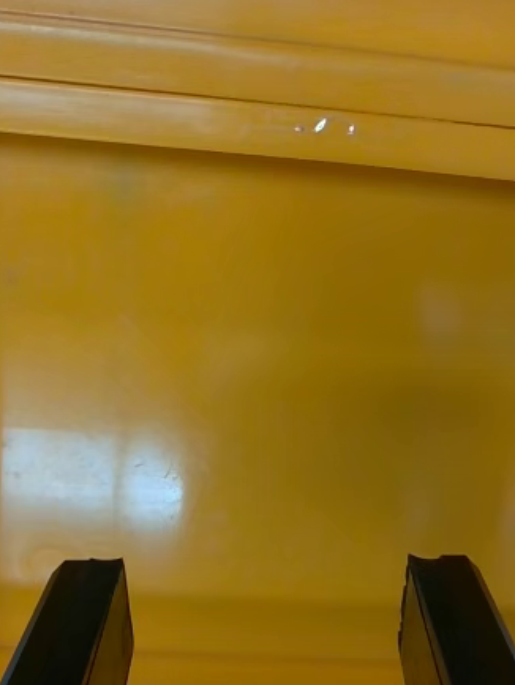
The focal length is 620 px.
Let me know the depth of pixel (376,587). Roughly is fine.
Roughly 327 millimeters from the viewpoint.
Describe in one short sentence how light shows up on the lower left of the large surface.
A bright, whitish reflection shines there.
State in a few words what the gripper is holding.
Nothing; it's empty.
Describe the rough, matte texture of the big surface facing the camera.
The surface isn't rough or matte; it looks smooth and glossy.
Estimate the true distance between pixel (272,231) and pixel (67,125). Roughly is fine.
~100 millimeters
